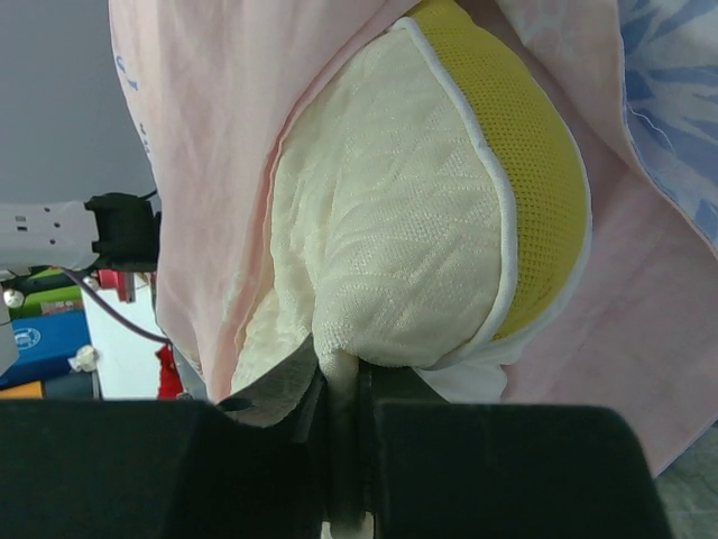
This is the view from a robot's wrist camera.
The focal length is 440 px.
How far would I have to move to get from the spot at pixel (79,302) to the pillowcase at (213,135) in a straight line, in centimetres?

319.5

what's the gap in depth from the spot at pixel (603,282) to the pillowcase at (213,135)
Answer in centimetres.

6.2

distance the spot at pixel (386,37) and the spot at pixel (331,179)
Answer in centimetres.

4.4

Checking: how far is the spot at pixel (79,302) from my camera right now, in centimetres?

284.6

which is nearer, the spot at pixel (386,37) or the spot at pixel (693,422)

spot at pixel (386,37)

